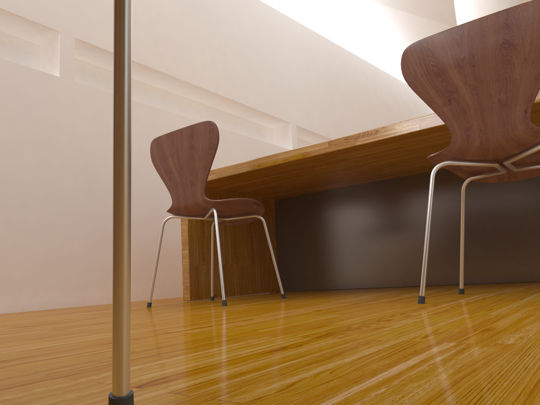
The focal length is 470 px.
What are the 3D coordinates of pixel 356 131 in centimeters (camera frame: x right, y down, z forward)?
(99, -82, 538)

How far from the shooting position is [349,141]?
178 cm

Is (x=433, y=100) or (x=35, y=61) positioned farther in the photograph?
(x=35, y=61)

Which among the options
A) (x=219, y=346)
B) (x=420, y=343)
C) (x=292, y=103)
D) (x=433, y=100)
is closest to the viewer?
(x=420, y=343)

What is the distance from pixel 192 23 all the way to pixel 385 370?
338 centimetres

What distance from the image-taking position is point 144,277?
274cm

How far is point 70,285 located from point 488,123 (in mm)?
2063

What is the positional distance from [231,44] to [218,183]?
184cm

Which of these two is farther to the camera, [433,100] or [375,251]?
[375,251]

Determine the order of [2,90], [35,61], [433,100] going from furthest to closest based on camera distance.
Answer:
[35,61]
[2,90]
[433,100]

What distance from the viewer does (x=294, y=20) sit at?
460 centimetres

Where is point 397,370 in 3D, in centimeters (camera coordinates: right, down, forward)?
(11, 15, 42)

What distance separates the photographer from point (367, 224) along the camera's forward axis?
2.49 meters

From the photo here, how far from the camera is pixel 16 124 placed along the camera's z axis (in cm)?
227

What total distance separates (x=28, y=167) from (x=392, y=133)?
1.73 m

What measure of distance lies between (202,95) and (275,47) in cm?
111

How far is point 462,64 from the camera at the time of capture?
1.17 meters

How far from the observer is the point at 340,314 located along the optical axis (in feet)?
3.32

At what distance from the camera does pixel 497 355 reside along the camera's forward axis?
46 centimetres

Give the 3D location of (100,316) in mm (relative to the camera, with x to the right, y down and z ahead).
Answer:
(-537, 360, 1481)

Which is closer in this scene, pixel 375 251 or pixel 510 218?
pixel 510 218

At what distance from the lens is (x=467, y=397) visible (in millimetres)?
317

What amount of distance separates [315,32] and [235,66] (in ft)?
5.12
